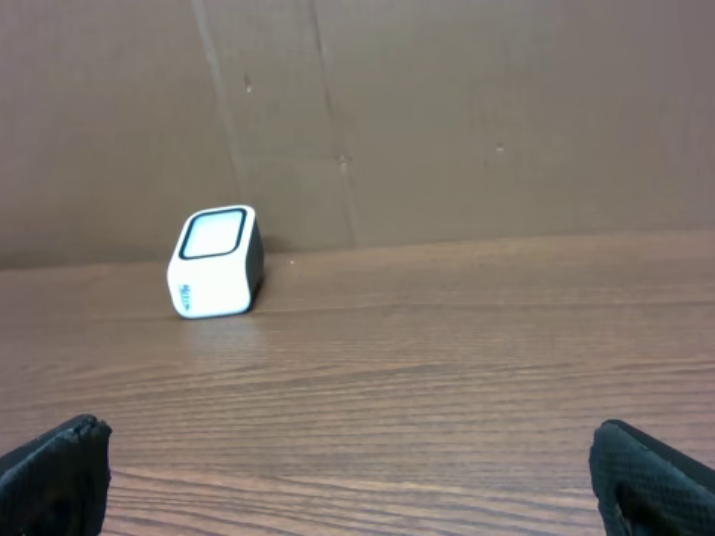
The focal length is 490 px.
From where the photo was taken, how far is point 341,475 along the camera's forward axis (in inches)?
12.60

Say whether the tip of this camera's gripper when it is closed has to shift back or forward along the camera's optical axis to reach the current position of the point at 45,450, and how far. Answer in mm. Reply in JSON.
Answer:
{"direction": "back", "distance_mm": 18}

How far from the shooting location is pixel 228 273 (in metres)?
0.520

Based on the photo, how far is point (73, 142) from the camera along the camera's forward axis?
0.686 m

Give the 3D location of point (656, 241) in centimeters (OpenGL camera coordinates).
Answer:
(33.9, 3.0, -54.2)

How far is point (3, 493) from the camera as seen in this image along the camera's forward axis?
0.068 metres

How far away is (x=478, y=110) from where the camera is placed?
21.72 inches

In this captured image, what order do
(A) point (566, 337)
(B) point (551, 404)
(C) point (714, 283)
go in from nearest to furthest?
(B) point (551, 404)
(A) point (566, 337)
(C) point (714, 283)

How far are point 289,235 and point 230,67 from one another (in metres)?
0.228

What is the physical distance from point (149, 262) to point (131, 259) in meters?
0.056

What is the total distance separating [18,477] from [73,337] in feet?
1.832

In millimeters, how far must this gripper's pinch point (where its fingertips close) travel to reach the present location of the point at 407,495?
231

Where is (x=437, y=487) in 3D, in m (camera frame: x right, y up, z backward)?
(0.050, -0.137, -0.300)

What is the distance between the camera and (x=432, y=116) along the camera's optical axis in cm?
56.5

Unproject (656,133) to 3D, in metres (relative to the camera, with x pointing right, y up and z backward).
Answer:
(0.328, 0.148, -0.523)

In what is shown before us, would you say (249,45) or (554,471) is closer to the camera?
(554,471)

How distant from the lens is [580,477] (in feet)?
0.951

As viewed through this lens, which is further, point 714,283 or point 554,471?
point 714,283

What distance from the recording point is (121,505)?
1.070 ft

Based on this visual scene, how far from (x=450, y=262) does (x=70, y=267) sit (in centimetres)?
59.9

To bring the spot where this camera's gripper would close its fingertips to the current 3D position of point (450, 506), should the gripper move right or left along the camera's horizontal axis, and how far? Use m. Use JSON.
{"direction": "right", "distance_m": 0.055}

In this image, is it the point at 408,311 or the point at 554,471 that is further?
the point at 408,311

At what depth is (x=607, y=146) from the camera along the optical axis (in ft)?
1.772

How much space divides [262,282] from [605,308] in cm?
38.5

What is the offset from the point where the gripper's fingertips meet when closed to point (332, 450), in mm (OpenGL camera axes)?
(-18, -95, -247)

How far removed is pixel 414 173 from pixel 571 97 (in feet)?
0.633

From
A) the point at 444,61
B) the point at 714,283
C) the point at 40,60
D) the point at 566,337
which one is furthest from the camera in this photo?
the point at 40,60
